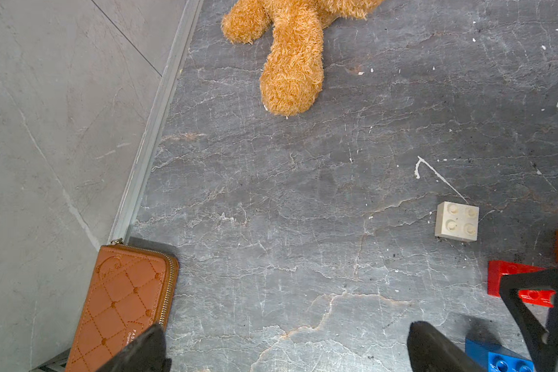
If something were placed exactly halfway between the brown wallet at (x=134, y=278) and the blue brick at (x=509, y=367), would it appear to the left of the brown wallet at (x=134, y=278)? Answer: No
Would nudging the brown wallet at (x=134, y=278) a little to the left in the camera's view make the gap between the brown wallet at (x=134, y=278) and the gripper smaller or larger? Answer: Larger
